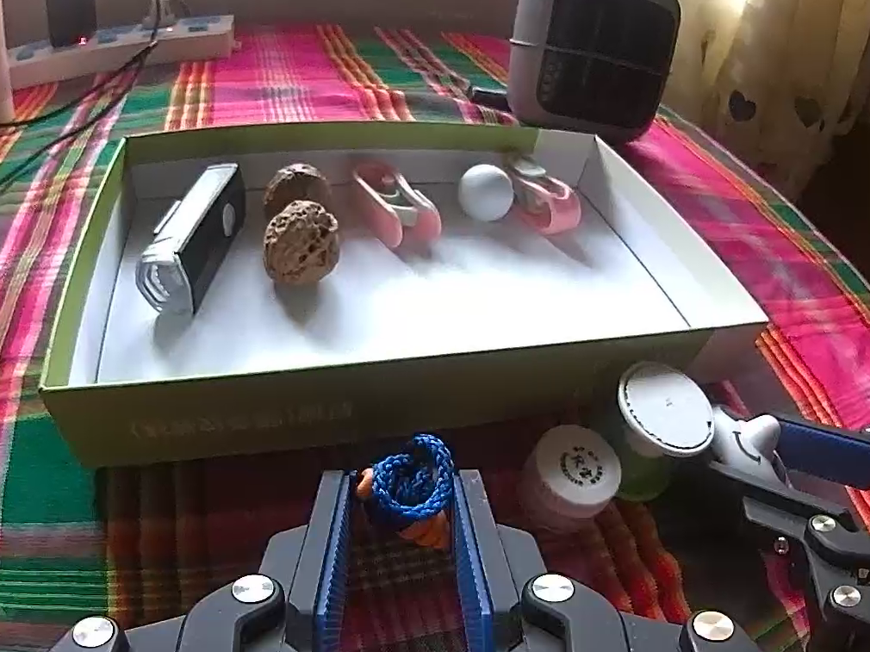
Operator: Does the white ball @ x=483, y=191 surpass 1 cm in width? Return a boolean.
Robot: true
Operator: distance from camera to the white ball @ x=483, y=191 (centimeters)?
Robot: Close to 23.1 cm.
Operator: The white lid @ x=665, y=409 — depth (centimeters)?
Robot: About 14.0 cm.
